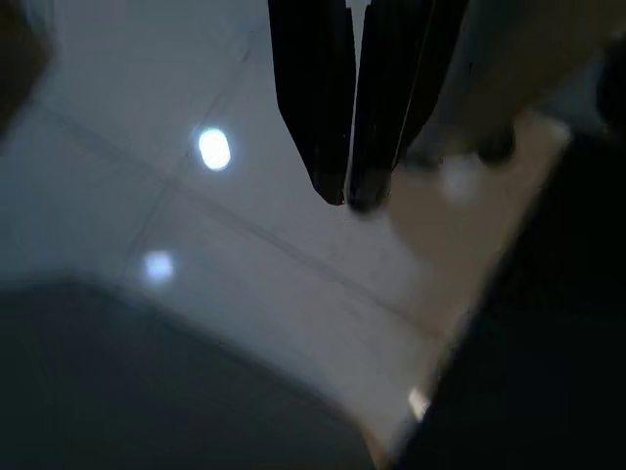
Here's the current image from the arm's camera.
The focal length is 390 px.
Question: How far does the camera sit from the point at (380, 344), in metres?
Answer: It's about 0.647 m away.

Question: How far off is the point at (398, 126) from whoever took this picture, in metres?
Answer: Looks like 0.077 m.

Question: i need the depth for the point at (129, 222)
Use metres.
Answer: Close to 0.625 m.

